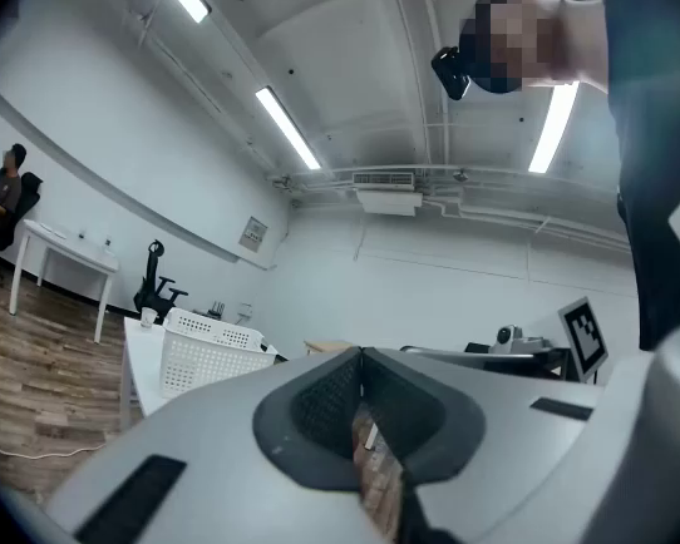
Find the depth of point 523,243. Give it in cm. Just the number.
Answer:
202.5
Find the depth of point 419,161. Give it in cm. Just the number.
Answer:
229.1
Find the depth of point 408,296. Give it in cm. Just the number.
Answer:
257.0
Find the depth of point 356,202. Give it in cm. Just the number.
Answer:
331.8
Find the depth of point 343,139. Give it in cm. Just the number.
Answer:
238.4
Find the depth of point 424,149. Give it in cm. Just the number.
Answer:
208.5
